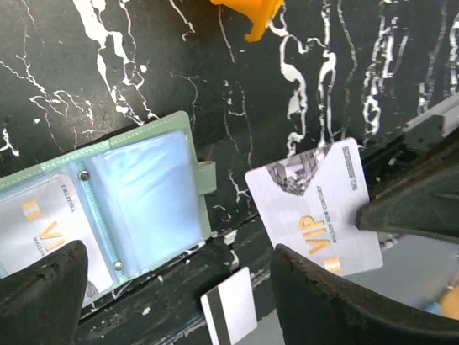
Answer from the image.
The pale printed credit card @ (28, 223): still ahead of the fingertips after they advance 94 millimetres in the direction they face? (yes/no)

No.

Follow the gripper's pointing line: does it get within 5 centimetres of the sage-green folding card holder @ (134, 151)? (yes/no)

Yes.

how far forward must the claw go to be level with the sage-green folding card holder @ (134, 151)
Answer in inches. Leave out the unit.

3.4

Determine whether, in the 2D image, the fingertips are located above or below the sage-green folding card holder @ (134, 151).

Below.

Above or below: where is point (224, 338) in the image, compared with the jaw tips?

Below.

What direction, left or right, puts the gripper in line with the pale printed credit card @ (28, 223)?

left

